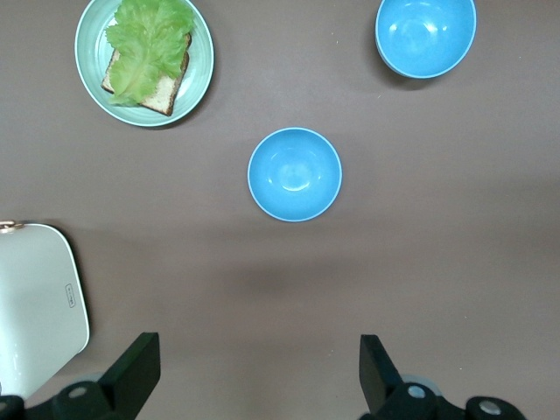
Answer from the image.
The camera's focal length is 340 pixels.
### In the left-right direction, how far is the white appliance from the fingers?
Left by 0.325 meters.

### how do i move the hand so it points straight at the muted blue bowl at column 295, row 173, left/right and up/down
Right by 0.029 meters; up by 0.092 meters.

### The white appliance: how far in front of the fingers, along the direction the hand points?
0.283 meters.

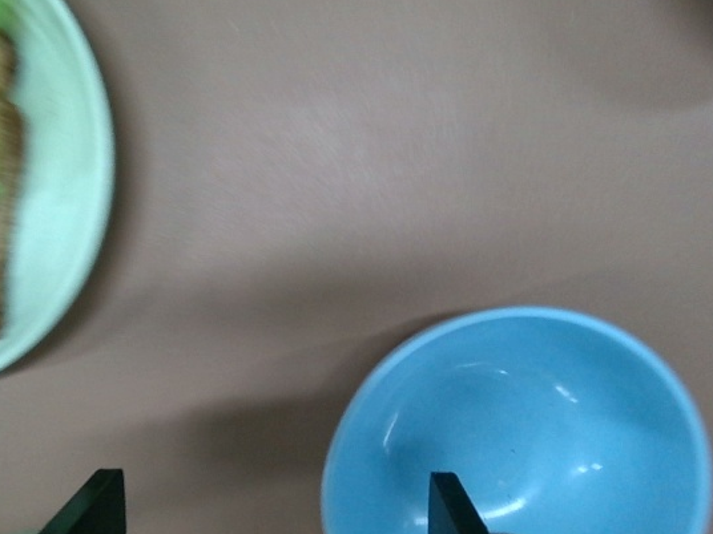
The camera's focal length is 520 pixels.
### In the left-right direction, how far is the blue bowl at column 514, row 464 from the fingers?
Right by 0.097 meters.

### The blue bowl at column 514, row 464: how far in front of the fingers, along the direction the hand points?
0.053 meters.

